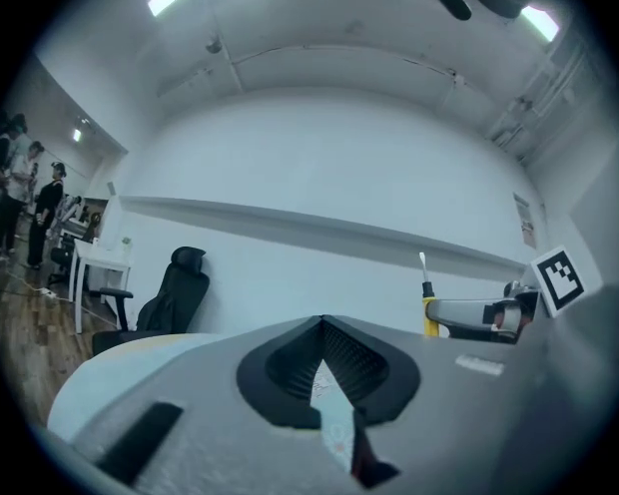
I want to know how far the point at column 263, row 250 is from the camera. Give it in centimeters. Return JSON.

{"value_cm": 96.5}

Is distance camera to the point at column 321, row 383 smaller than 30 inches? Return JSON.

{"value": true}

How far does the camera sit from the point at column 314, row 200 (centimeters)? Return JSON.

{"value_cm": 89.9}

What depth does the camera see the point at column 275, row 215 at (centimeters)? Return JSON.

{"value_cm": 96.8}

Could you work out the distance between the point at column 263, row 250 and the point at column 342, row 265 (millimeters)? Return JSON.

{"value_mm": 520}

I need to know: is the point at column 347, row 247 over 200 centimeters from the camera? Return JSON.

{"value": false}

